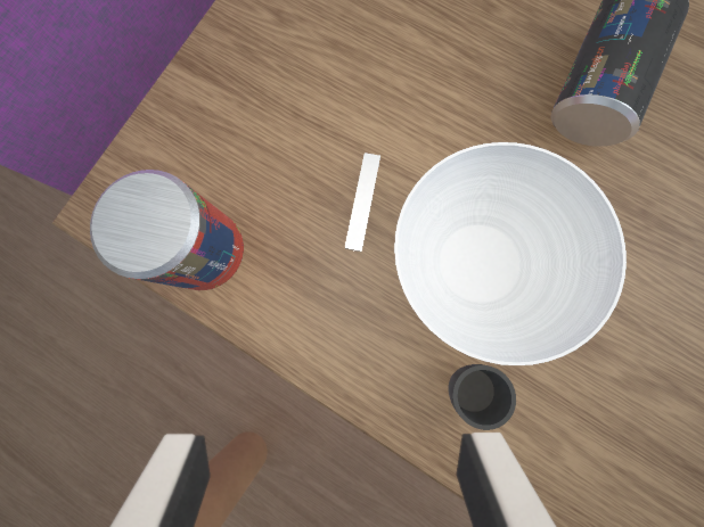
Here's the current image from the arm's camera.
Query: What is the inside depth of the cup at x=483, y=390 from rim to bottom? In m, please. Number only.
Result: 0.031
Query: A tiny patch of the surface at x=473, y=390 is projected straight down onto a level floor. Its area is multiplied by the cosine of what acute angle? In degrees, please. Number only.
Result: 0
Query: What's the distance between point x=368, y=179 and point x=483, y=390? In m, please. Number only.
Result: 0.206
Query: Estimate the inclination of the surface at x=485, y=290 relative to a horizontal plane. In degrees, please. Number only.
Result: 0
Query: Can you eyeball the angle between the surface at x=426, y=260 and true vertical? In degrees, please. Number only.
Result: 40
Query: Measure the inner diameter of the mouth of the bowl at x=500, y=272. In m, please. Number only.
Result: 0.153
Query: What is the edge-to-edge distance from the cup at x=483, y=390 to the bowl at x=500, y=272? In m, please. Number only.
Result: 0.018
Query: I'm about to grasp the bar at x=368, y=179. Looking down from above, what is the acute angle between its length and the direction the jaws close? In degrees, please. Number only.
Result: 78
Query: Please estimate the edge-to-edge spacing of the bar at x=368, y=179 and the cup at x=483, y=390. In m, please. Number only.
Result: 0.127
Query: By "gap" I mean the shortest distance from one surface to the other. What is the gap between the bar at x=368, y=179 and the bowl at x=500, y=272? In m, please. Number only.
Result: 0.051
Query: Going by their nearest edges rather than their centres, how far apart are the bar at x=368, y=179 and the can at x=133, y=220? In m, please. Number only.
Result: 0.091
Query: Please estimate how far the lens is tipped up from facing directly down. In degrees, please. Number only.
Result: 8
